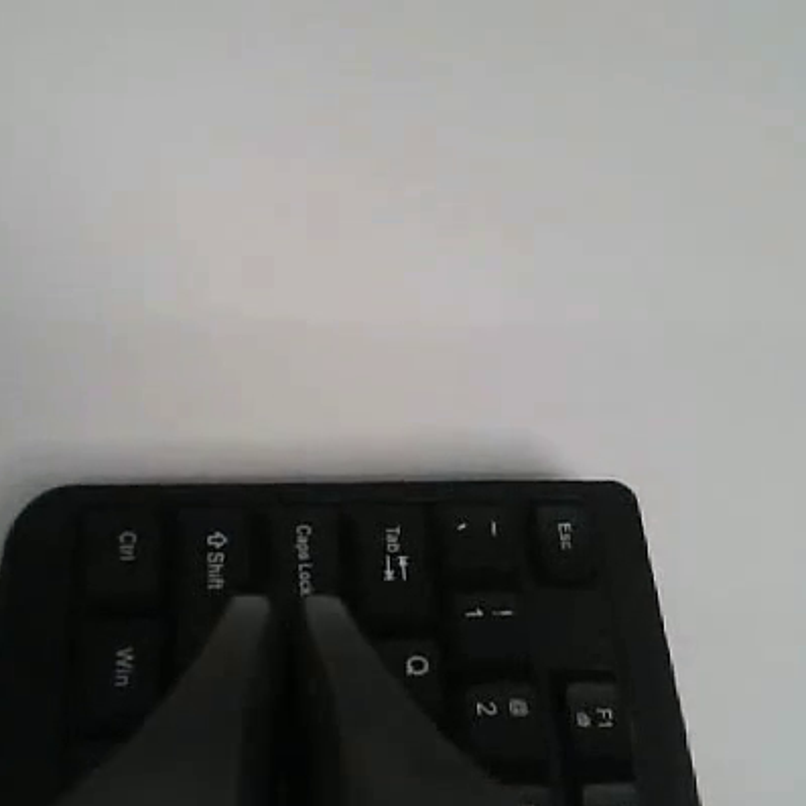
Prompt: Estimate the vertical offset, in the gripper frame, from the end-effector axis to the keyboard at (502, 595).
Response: 2.9 cm down

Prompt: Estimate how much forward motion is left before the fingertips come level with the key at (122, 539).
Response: 8.9 cm

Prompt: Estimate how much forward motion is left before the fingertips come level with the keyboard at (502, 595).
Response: 8.3 cm

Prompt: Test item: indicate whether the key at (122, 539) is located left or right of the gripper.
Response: left

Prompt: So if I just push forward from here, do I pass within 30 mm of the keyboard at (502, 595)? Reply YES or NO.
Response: NO

